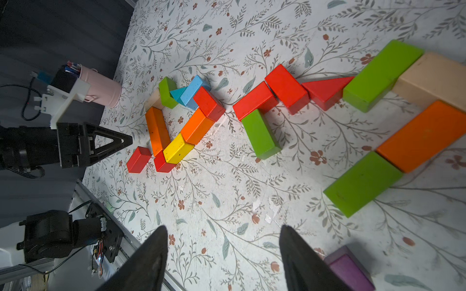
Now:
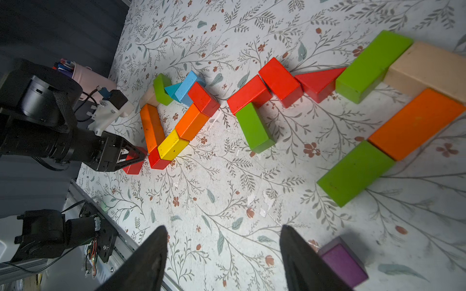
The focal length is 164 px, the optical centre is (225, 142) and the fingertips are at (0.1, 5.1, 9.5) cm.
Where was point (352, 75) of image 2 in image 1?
[360, 85]
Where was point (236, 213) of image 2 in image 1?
[241, 218]
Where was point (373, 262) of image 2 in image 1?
[380, 272]
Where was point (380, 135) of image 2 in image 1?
[389, 147]
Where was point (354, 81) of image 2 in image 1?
[362, 91]
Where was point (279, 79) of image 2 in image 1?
[286, 86]
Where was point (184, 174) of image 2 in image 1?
[189, 178]
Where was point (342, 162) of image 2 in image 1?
[349, 172]
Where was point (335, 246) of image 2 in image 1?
[341, 256]
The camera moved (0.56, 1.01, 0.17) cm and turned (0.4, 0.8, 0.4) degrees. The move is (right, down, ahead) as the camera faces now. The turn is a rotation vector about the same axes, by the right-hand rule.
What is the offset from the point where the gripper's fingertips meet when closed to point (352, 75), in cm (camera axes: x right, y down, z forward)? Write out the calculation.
In image 1: (360, 85)
Lens distortion: small, but non-square pixels can throw off triangulation
Depth by eye ≈ 17.5 cm
Right of the camera ≈ 13.6 cm
Down from the camera ≈ -6.7 cm
Offset = (right, down, depth) − fingertips = (13.6, -6.7, 17.5) − (0.1, 5.1, 9.5) = (13.5, -11.8, 8.0) cm
If I closed now, would that point be between the fingertips? no
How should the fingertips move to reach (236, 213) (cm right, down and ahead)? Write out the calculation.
In image 1: (241, 218)
Lens distortion: small
Corrected for the turn = (241, 218) rotated by (-0.4, -0.8, -0.4) degrees = (239, 219)
Shift in y = 219 − 213 = 6 px, too small to triangulate
Depth by eye ≈ 24.4 cm
Right of the camera ≈ 1.6 cm
Down from the camera ≈ 9.9 cm
Offset = (right, down, depth) − fingertips = (1.6, 9.9, 24.4) − (0.1, 5.1, 9.5) = (1.5, 4.8, 14.9) cm
If I closed now, would that point be between the fingertips? no
